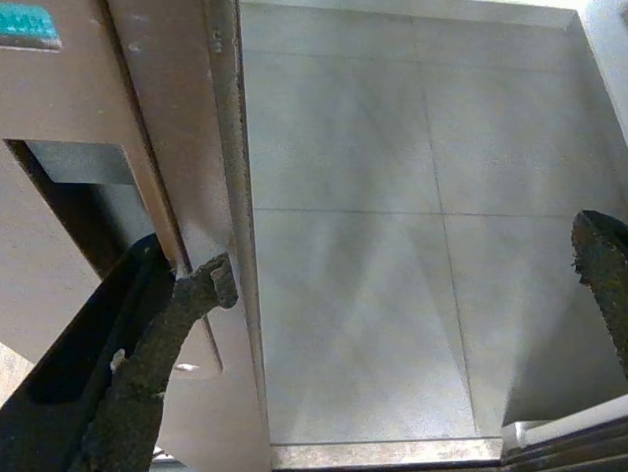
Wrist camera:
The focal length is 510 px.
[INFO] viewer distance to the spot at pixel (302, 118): 1.48 metres
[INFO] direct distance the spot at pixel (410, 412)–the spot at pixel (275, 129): 0.83 metres
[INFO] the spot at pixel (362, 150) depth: 1.45 metres
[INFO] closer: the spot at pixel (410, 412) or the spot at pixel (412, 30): the spot at pixel (410, 412)
